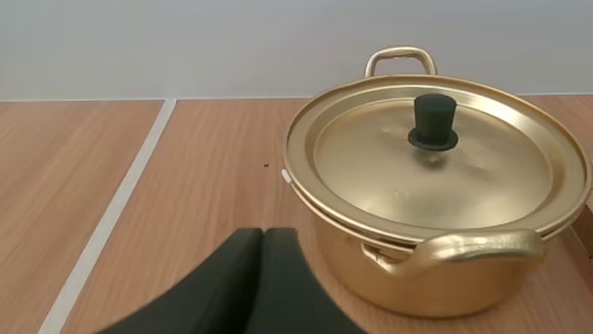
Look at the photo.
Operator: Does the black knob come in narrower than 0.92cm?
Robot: No.
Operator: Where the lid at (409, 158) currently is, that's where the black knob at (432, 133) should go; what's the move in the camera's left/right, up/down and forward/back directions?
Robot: Left 1.3cm, down 1.4cm, back 0.2cm.
